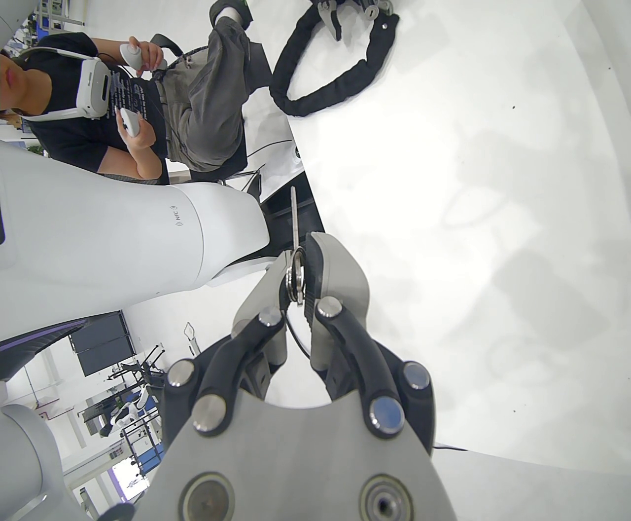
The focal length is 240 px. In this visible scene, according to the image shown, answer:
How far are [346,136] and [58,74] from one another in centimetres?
79.6

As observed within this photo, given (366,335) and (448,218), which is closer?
(366,335)

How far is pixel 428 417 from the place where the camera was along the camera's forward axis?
0.06m

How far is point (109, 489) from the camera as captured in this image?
3.34 meters

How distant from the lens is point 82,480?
3.13 m

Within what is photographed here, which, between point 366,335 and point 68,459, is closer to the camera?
point 366,335

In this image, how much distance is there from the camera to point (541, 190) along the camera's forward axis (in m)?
0.24

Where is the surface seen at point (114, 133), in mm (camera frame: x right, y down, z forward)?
(-588, -371, 694)

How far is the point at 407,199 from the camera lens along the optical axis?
1.118 ft

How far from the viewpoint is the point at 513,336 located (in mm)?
282

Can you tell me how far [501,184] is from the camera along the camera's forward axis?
26.1 cm

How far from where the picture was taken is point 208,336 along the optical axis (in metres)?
2.93

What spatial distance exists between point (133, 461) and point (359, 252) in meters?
5.14

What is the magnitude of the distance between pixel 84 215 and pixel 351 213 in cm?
38.3

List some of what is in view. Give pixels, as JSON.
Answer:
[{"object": "key", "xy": [293, 217]}]

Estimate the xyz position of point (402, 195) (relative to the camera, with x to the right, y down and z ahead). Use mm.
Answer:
(144, -86, 345)

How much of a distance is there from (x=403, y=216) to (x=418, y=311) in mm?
150

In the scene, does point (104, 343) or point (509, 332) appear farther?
point (104, 343)
